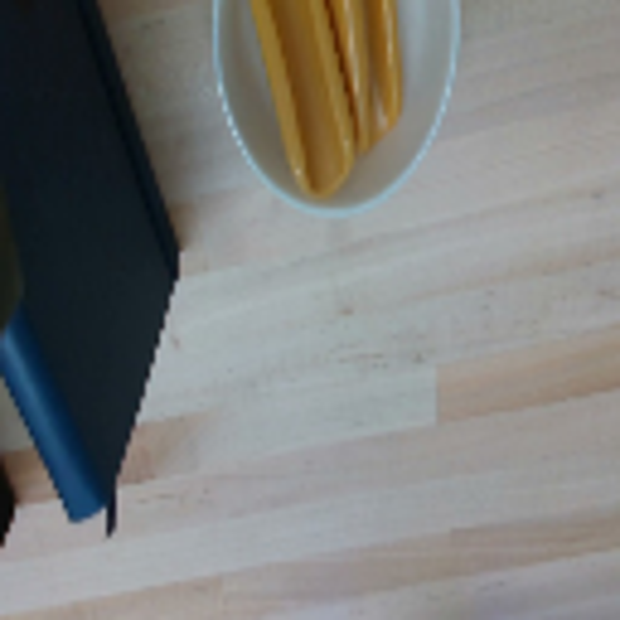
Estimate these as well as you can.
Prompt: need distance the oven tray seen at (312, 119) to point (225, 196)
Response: not visible

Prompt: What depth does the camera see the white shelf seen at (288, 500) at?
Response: white shelf not found

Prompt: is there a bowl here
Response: yes

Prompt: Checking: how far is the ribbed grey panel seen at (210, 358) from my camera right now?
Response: no ribbed grey panel visible

